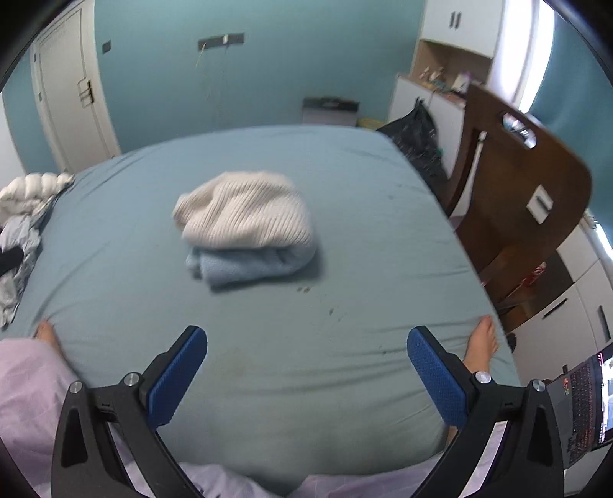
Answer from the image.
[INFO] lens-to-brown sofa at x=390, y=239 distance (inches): Brown sofa not found.
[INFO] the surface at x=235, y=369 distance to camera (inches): 13.1
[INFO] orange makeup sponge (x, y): Can't see any orange makeup sponge.
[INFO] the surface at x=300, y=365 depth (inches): 13.9
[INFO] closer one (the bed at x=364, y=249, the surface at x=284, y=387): surface at x=284, y=387
